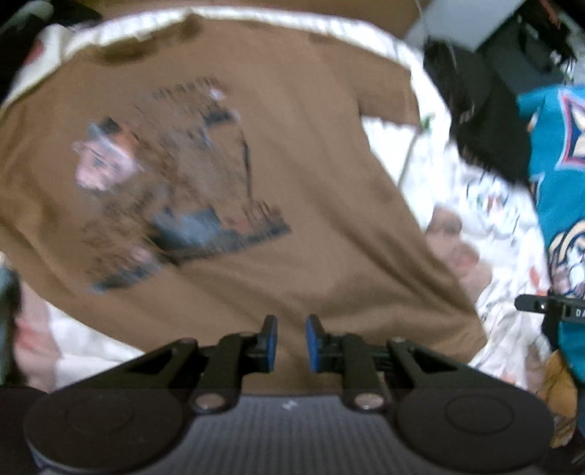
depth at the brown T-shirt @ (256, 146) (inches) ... 11
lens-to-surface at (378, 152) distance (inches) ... 13
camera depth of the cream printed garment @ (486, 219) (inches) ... 14
